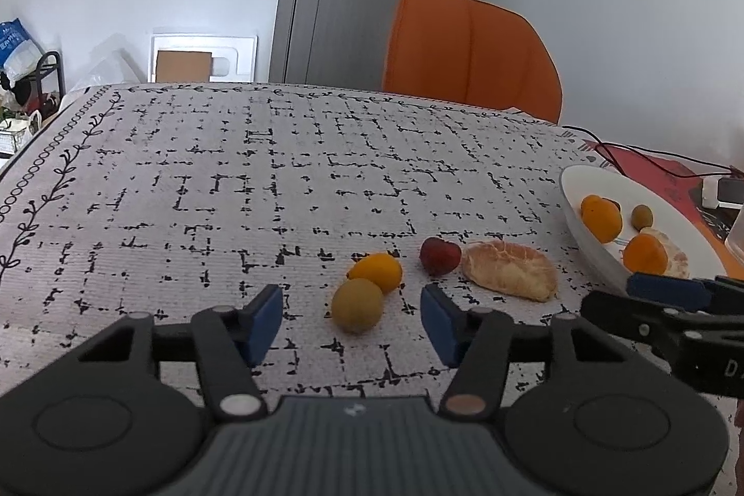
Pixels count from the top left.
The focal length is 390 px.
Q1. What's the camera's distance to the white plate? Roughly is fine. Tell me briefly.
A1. About 33 centimeters.

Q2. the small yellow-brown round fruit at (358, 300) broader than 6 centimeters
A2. no

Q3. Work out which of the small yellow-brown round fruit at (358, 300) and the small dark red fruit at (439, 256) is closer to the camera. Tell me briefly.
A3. Pretty sure it's the small yellow-brown round fruit.

